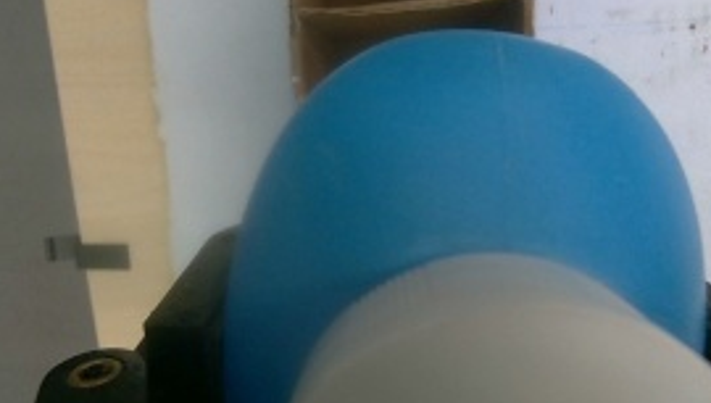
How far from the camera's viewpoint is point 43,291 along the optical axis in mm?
1183

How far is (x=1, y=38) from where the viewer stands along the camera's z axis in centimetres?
111.0

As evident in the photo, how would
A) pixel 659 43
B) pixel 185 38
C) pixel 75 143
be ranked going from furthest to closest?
pixel 75 143
pixel 185 38
pixel 659 43

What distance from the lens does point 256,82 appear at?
16.46 inches

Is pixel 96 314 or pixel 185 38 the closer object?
pixel 185 38

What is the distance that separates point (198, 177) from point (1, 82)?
0.919 m

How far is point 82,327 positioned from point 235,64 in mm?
976

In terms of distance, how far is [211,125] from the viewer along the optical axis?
0.427 metres

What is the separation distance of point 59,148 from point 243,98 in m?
0.869

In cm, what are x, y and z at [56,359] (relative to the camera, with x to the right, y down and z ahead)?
(-63.2, 33.5, 120.5)

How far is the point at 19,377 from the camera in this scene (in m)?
1.222

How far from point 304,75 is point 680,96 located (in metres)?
0.283

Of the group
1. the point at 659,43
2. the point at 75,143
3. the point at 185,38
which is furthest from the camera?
the point at 75,143

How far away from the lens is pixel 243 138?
1.397 feet

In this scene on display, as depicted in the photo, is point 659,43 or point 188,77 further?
point 188,77

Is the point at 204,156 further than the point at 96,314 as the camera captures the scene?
No

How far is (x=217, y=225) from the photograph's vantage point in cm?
43.9

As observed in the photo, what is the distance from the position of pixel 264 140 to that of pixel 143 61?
0.109m

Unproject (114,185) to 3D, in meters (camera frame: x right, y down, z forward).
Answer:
(-0.189, -0.012, 0.452)

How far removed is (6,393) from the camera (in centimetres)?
123.2

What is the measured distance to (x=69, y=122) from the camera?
44.8 centimetres

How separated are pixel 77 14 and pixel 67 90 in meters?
0.057

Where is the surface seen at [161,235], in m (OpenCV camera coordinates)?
(-0.153, 0.027, 0.454)
